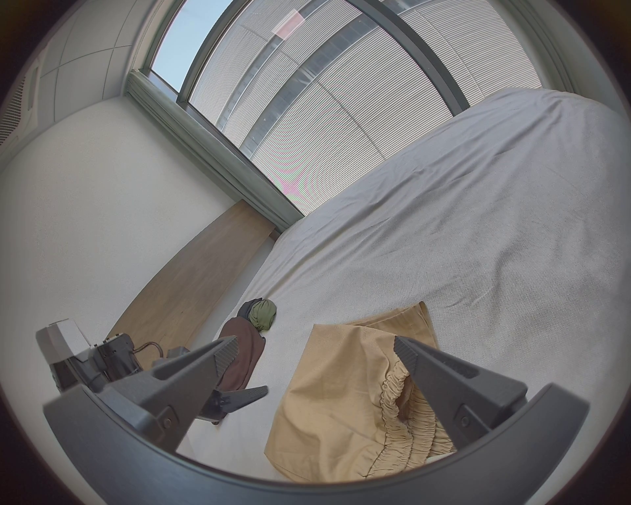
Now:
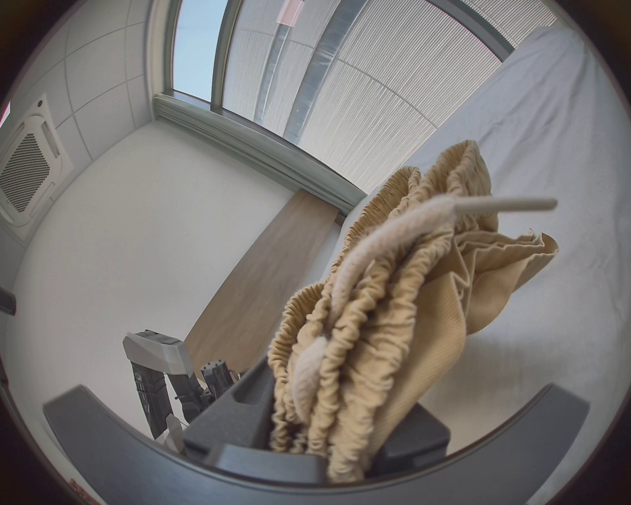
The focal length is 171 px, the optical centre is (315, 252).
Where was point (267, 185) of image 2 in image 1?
[210, 190]
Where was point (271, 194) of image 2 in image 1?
[212, 199]
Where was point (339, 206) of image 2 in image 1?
[276, 223]
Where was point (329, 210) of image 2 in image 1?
[265, 225]
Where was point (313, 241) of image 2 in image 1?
[244, 253]
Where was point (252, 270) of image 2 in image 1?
[178, 274]
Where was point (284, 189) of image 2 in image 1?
[226, 197]
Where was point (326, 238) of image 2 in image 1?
[257, 252]
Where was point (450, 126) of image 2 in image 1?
[383, 169]
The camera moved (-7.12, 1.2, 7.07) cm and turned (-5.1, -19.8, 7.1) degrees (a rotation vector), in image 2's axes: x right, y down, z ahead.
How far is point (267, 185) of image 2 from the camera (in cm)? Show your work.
In image 1: (210, 190)
Lens distortion: too large to triangulate
Estimated depth ≈ 138.2 cm
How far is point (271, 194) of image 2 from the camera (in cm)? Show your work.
In image 1: (212, 199)
Lens distortion: too large to triangulate
Estimated depth ≈ 136.4 cm
